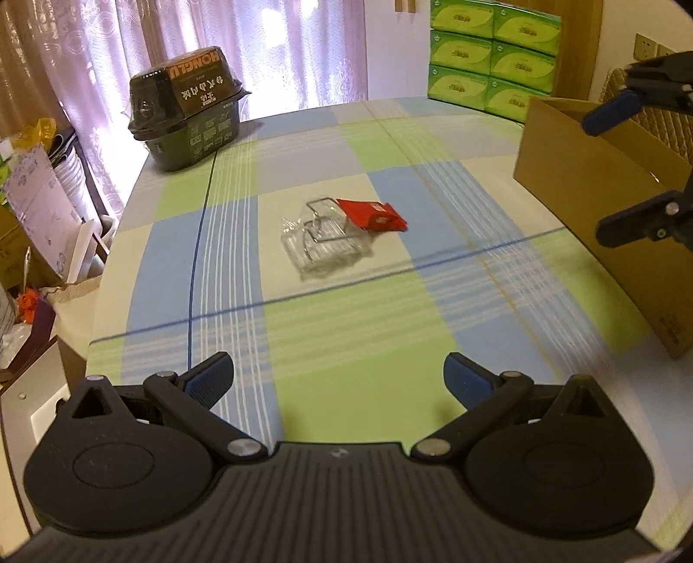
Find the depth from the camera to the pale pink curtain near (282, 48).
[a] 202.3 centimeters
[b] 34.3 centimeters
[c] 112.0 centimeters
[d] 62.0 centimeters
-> c
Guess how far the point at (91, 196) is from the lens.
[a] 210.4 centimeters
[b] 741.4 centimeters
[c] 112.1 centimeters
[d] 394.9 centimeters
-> c
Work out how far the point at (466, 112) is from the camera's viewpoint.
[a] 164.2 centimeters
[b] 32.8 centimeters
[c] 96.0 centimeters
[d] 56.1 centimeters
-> d
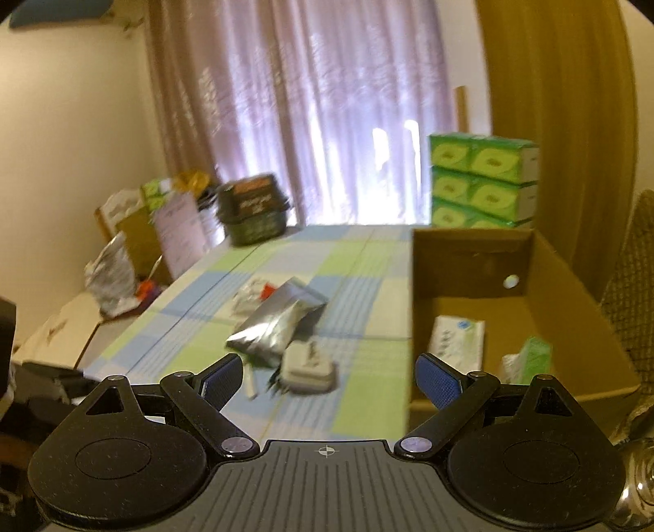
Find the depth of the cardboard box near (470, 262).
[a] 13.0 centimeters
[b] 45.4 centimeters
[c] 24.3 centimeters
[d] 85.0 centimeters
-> b
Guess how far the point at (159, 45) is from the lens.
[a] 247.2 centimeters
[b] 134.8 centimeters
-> b
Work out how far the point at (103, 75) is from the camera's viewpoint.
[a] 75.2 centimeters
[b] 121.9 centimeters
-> b
